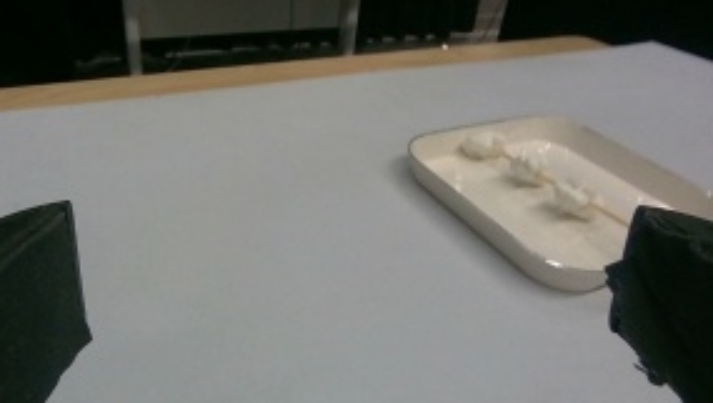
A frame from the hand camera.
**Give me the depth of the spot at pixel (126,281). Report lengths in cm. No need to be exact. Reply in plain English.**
The spot at pixel (126,281) has a depth from the camera of 25 cm.

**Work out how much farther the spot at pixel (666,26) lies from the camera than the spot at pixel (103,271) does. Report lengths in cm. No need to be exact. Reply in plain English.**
The range offset of the spot at pixel (666,26) beyond the spot at pixel (103,271) is 84 cm.

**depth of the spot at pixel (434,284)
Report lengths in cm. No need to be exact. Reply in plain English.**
Measured from the camera, the spot at pixel (434,284) is 28 cm away.

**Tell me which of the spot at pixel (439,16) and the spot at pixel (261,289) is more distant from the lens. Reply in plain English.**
Between the spot at pixel (261,289) and the spot at pixel (439,16), the one that lies farther from the camera is the spot at pixel (439,16).

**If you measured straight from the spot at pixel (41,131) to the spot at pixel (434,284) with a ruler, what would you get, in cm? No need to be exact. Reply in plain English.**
A string stretched from the spot at pixel (41,131) to the spot at pixel (434,284) would measure 28 cm.

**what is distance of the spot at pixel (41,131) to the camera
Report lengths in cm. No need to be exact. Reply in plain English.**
In this image, the depth of the spot at pixel (41,131) is roughly 36 cm.

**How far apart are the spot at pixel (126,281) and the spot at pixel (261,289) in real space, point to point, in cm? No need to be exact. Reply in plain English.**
Measured point to point, the spot at pixel (126,281) and the spot at pixel (261,289) are 6 cm apart.

